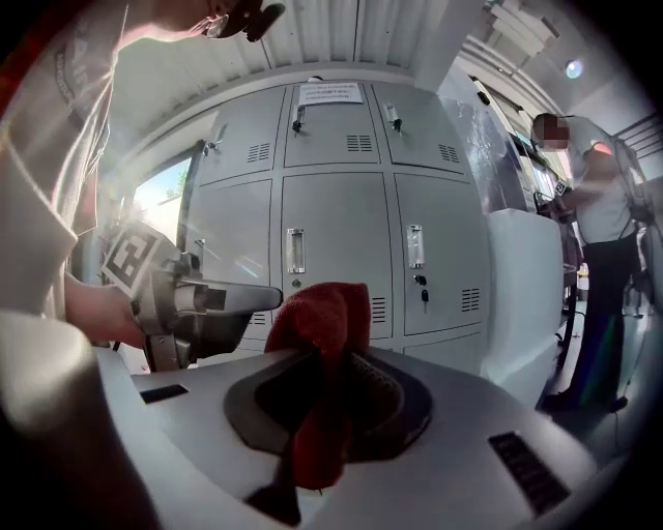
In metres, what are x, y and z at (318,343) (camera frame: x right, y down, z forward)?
(-0.009, 0.052, 0.097)

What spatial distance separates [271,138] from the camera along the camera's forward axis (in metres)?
0.379

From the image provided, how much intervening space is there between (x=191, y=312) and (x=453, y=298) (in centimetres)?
50.4

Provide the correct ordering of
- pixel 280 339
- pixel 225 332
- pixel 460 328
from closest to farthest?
pixel 280 339, pixel 225 332, pixel 460 328

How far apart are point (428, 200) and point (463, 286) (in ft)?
0.818

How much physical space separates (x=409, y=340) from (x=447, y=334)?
0.367ft

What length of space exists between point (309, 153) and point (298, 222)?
0.202m

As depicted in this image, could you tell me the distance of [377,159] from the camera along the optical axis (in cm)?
36.9

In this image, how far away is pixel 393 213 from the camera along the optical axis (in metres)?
0.361

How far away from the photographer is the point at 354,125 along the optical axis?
375 millimetres

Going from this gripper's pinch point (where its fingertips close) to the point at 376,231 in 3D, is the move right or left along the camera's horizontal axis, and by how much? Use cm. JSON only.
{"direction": "right", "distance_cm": 11.2}

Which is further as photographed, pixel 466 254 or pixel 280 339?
pixel 466 254

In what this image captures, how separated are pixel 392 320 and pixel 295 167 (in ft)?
1.511

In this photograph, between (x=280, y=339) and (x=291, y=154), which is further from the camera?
(x=291, y=154)

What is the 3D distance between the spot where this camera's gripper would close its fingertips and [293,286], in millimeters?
265

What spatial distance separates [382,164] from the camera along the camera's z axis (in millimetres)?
368

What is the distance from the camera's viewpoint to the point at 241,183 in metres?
0.374

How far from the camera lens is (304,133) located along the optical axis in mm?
377

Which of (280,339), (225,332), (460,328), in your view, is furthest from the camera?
(460,328)

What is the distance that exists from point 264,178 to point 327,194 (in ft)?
0.595

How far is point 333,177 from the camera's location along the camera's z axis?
14.50 inches

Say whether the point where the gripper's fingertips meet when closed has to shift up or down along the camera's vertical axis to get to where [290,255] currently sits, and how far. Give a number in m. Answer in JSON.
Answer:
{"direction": "up", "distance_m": 0.076}

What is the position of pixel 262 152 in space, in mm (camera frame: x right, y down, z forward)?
(-203, -328, 377)

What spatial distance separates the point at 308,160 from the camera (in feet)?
1.223

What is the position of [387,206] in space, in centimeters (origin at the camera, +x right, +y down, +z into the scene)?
(13.7, -14.5, 36.2)

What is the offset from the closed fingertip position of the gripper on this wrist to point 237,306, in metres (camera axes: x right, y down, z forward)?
(-0.081, -0.014, 0.024)

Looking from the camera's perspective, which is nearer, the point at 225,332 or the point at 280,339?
the point at 280,339
